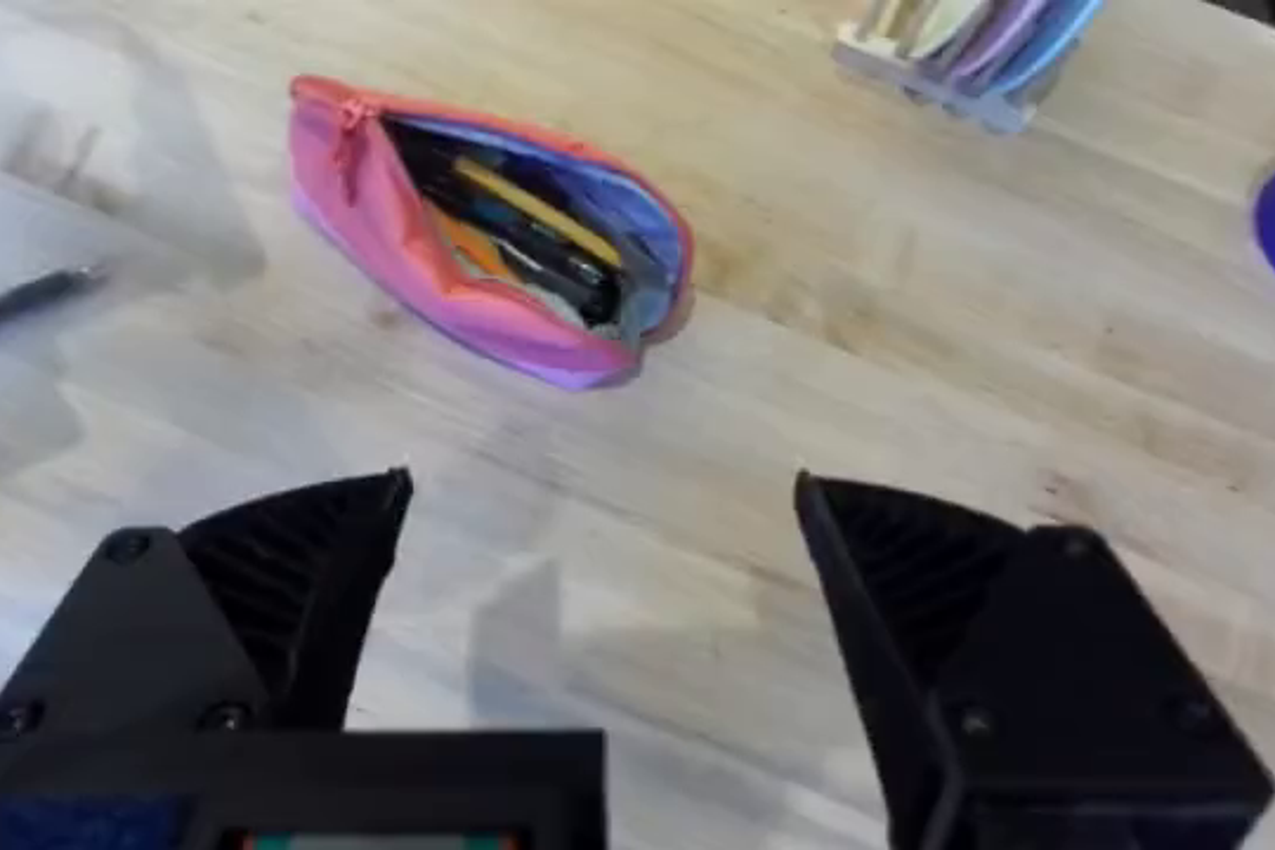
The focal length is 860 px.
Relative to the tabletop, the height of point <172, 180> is 0.0 in.
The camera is 18.0 in above the tabletop.
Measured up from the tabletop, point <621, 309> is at 1.2 in.
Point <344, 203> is 1.7 in above the tabletop.
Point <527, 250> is 1.1 in above the tabletop.
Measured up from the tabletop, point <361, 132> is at 3.5 in.
